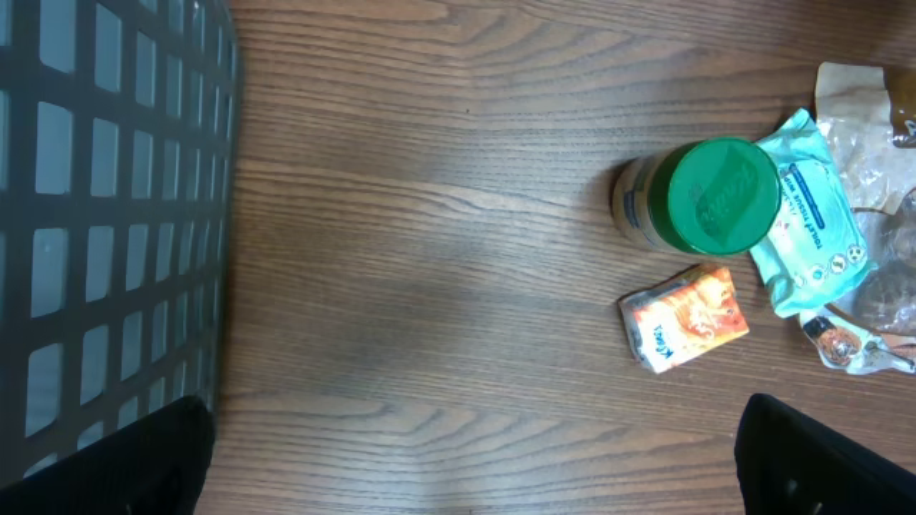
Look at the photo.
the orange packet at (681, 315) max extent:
77 mm
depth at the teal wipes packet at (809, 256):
315 mm
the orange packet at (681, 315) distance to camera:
316 mm
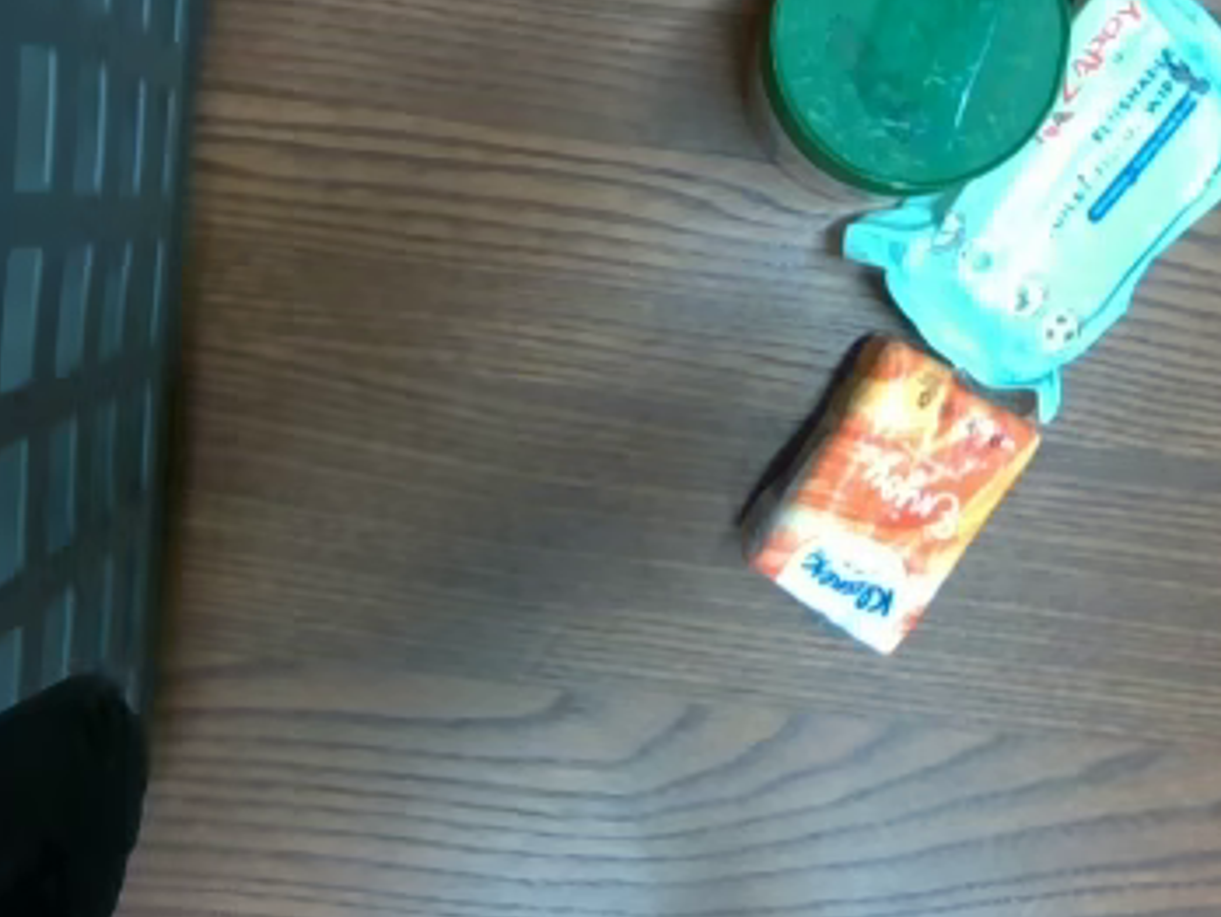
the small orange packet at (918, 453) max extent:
72 mm
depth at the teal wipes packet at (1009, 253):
306 mm
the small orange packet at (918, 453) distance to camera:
308 mm
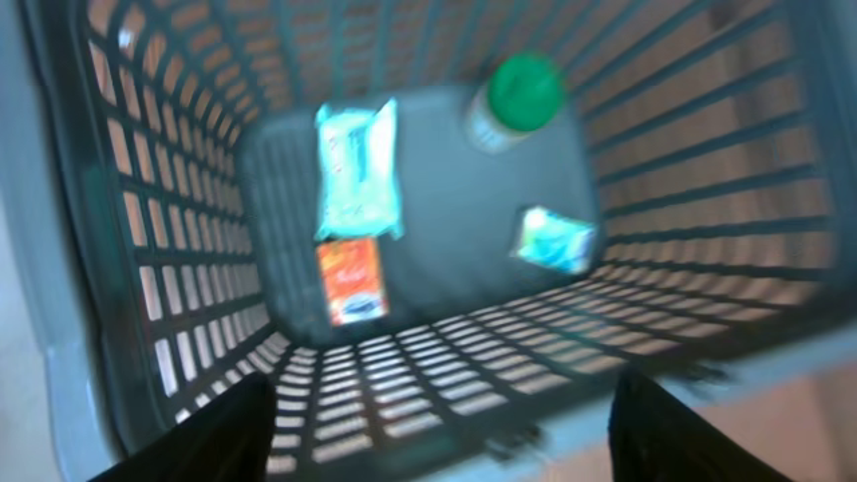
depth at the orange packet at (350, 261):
396 mm
